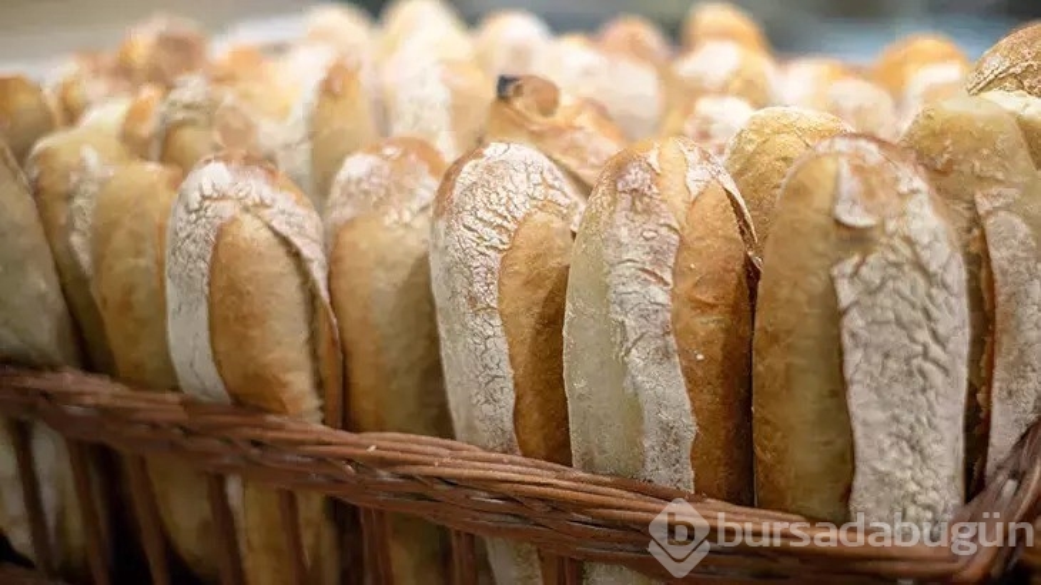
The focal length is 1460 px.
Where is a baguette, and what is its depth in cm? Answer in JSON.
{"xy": [390, 314], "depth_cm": 95.5}
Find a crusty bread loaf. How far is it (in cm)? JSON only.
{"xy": [146, 333], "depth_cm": 102.4}
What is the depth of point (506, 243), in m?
0.899
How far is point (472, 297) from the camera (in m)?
0.896
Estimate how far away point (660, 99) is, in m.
1.328
